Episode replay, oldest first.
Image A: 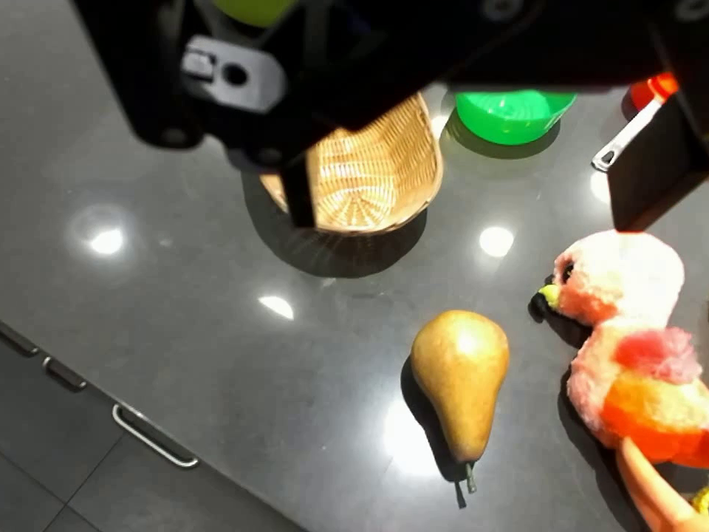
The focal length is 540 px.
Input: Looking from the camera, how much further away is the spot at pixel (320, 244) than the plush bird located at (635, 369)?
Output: about 0.115 metres
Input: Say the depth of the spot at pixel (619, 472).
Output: about 0.392 metres
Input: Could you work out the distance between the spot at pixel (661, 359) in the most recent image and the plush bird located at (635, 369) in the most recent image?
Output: about 0.018 metres
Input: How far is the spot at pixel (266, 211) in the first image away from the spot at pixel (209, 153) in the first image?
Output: about 0.086 metres
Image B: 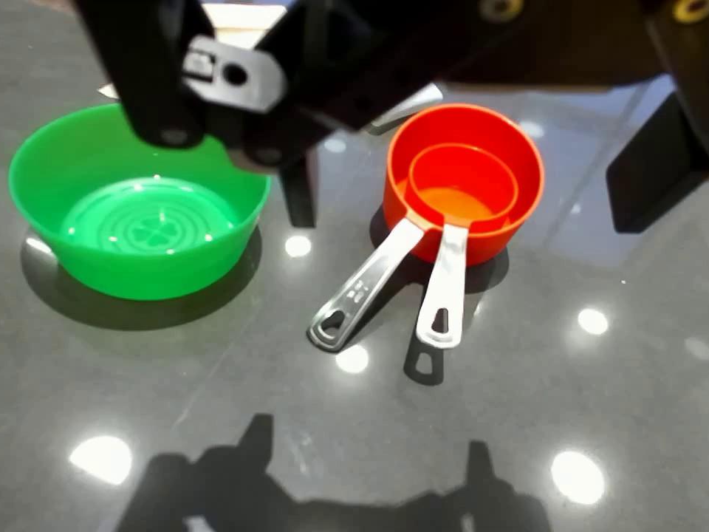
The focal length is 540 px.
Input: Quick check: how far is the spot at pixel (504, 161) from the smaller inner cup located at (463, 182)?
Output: about 0.029 metres
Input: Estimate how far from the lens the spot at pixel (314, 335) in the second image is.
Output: about 0.282 metres
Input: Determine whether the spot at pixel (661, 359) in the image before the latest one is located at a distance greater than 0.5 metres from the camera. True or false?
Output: false
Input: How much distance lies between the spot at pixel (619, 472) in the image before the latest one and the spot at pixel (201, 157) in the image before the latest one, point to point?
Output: about 0.434 metres
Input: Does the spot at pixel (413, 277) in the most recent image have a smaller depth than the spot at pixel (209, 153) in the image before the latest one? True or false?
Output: true
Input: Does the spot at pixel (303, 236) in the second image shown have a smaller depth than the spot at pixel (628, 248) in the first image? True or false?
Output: true
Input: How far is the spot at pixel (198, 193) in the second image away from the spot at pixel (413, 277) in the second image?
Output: about 0.136 metres
